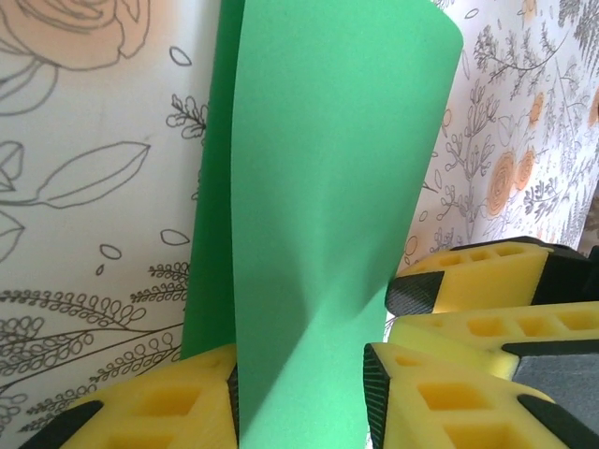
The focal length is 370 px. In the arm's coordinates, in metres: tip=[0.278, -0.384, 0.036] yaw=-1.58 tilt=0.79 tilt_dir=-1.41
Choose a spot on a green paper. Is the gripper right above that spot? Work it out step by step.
Green paper: pixel (343, 81)
Spot straight below the gripper: (279, 338)
Gap right in the picture ~ 0.027 m
Gap up in the picture ~ 0.067 m
Picture right, in the arm's axes = (cos(yaw), sin(yaw)) = (cos(-1.58), sin(-1.58)) = (-0.009, -1.000)
Picture up, in the arm's axes = (-sin(yaw), cos(yaw)) = (1.000, -0.009)
Move = gap right * picture right + gap up * picture up = 0.027 * (-0.009, -1.000) + 0.067 * (1.000, -0.009) = (0.067, -0.028) m
Target = tip + move = (0.278, -0.384) + (0.067, -0.028) = (0.345, -0.412) m
Length of the move = sqrt(0.067**2 + (-0.028)**2) = 0.073 m
Lined up (within 0.02 m)? 0.073 >= 0.02, so no
